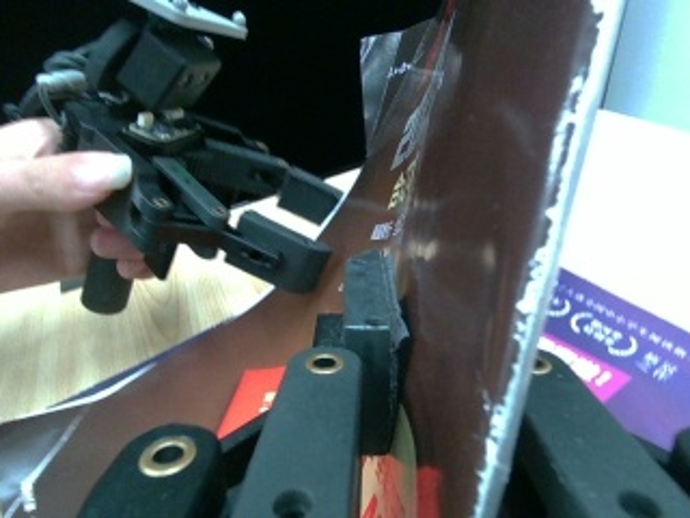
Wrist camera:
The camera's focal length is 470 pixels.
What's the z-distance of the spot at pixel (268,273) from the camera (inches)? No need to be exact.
8
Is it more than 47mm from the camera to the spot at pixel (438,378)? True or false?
True
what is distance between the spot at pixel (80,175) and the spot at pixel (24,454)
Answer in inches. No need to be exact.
5
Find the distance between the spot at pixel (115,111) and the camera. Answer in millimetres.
197
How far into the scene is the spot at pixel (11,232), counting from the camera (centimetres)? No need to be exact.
24
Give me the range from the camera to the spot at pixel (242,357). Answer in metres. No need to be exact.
0.23
